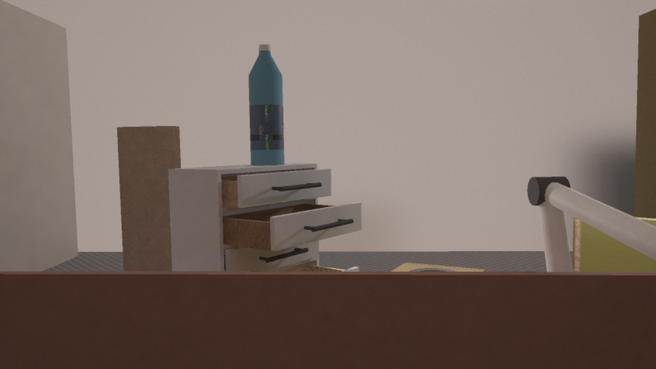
Operator: Estimate the distance from the camera to the bottle @ <266, 110>. (in centimetres) A rough figure will do. Write numbers in words.
Robot: One hundred thirty-five centimetres
Operator: Estimate the distance from the camera to point <250, 263>. (in centimetres) A rough figure will do. Write numbers in words.
Robot: One hundred twenty-two centimetres
Operator: Estimate the distance from the camera to point <170, 191>. (in centimetres) A rough figure will do. Write numbers in words.
Robot: One hundred twenty-five centimetres
Operator: Estimate the distance from the camera to point <285, 270>. (in centimetres) A rough figure will do. Write numbers in words.
Robot: One hundred thirty-nine centimetres
Operator: Estimate the distance from the camera to point <277, 120>. (in centimetres) A rough figure will do. Write numbers in words.
Robot: One hundred thirty-six centimetres
Operator: Estimate the distance from the camera to point <146, 345>. (in centimetres) A rough figure will do. Write numbers in words.
Robot: Eighty-six centimetres
Operator: What is the distance between the bottle @ <266, 110> and point <285, 270>, measured point to point in centimetres? A rough figure will do. Write numbers in words.
Robot: Forty-two centimetres
